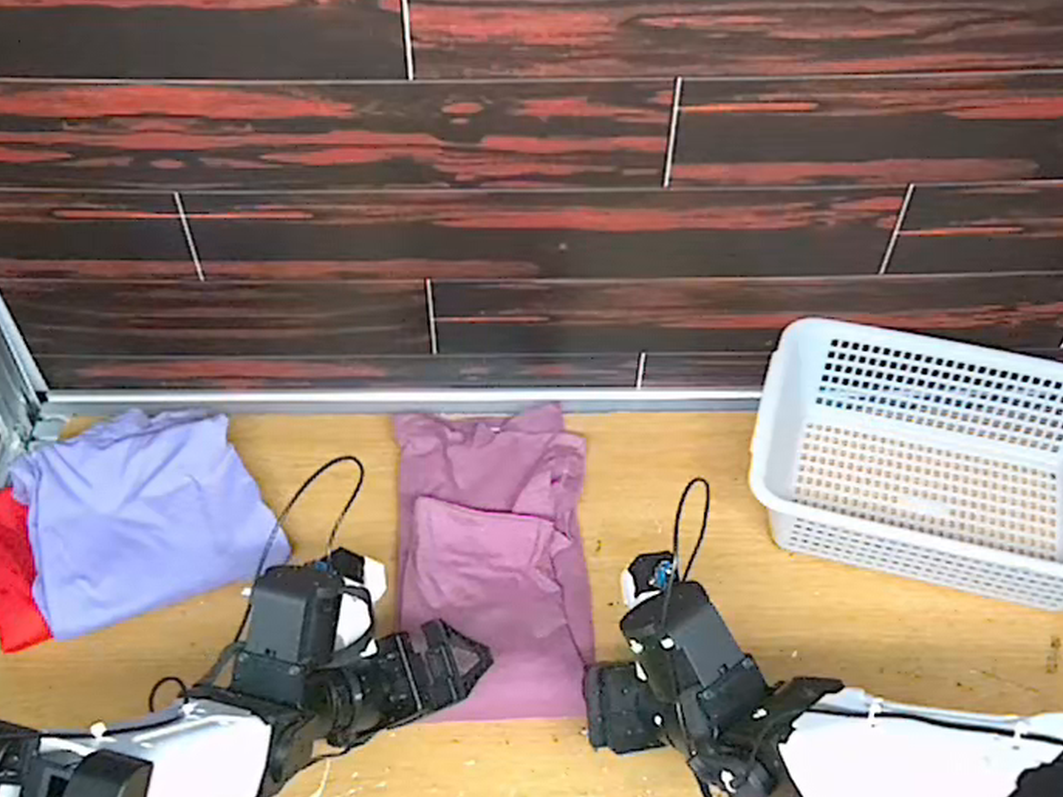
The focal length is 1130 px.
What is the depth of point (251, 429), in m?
1.221
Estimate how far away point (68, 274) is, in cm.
113.6
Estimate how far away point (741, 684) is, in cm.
74.6
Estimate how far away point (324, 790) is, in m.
0.955
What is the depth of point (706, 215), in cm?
106.6
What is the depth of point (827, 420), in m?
1.202
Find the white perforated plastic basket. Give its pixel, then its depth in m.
(966, 468), 1.161 m
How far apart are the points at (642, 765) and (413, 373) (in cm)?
51.4
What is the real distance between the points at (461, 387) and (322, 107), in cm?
37.5
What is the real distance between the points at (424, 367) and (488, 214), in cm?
21.9
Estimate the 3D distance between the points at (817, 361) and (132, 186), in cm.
69.5
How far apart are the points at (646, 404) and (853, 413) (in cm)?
22.1
